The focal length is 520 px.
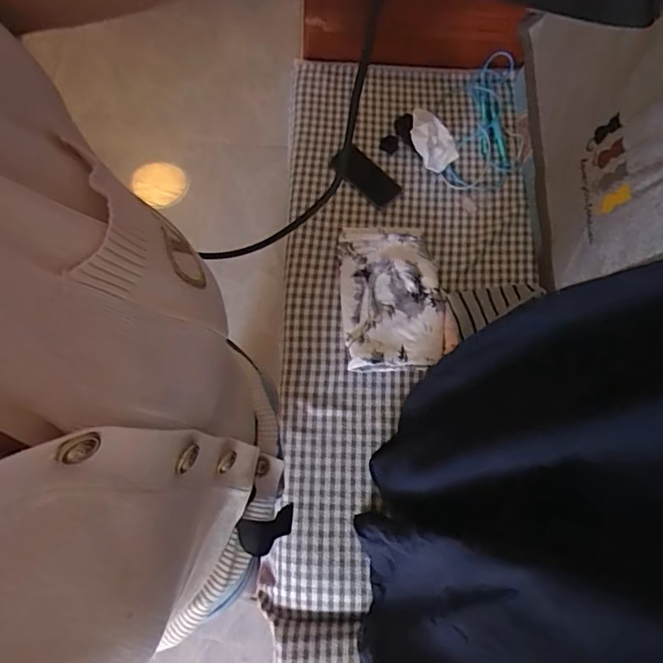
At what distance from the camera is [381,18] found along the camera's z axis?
3.778 ft

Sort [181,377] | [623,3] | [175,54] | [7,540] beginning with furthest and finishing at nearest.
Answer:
[175,54]
[181,377]
[7,540]
[623,3]

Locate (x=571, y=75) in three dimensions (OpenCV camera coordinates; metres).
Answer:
(0.491, -0.524, 1.066)

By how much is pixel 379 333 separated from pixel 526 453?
61.8cm

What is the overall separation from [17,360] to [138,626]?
0.435 ft

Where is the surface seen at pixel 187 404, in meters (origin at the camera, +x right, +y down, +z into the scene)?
(-0.074, 0.038, 0.269)

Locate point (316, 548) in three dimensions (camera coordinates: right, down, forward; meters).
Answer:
(-0.026, 0.380, 0.912)

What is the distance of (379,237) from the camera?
1.083 metres

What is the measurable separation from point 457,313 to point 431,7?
2.418ft

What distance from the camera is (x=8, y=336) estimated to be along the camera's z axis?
193 mm

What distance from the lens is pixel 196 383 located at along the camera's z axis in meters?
0.275

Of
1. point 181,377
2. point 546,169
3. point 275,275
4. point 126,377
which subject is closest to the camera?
point 126,377

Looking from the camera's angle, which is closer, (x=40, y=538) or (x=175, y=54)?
(x=40, y=538)

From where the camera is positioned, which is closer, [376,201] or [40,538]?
[40,538]

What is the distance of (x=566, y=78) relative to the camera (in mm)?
1078

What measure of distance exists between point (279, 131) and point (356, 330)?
36.06 inches

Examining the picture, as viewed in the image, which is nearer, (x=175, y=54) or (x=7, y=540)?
(x=7, y=540)

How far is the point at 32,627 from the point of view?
19.7 centimetres

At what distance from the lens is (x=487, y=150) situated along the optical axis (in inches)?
47.29

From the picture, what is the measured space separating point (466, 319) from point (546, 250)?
25.4cm

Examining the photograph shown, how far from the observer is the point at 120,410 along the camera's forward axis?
22.7cm

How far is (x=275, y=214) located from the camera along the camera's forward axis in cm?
155.8

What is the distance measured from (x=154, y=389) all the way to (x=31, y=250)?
0.081m
